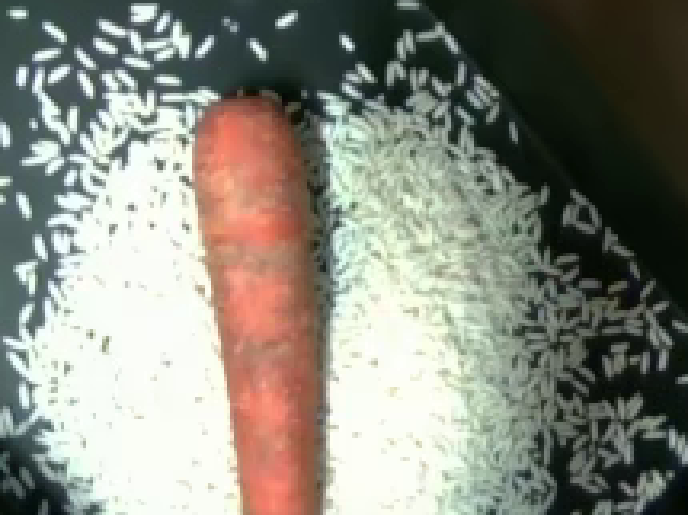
In this picture, how far from the camera is point (184, 465)?
Answer:
11.2 in
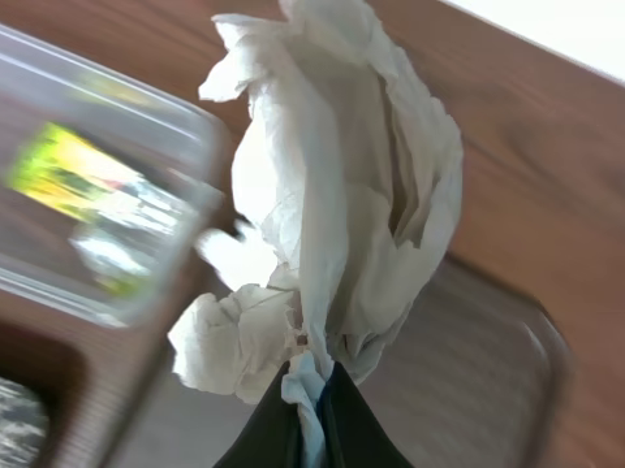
In this picture, how far from the camera is point (41, 124)?
Answer:
12.9 in
